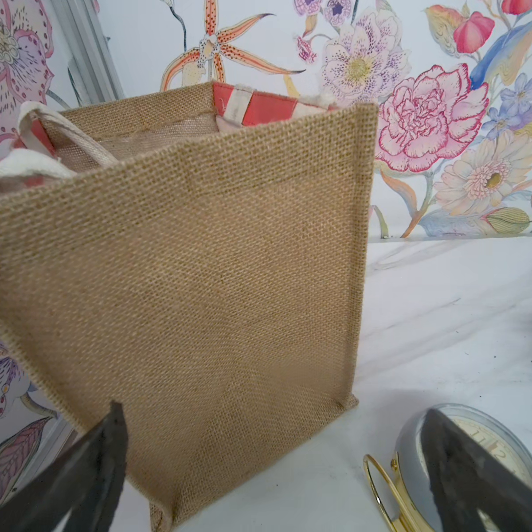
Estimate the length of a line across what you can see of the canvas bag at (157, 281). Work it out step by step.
Actual size ~ 18.2 cm
Edge pixels: (38, 386), (363, 103)
Size in pixels = sqrt((363 - 38)**2 + (386 - 103)**2) = 431 px
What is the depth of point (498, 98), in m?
0.392
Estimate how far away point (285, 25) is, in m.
0.375
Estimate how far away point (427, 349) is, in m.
0.311
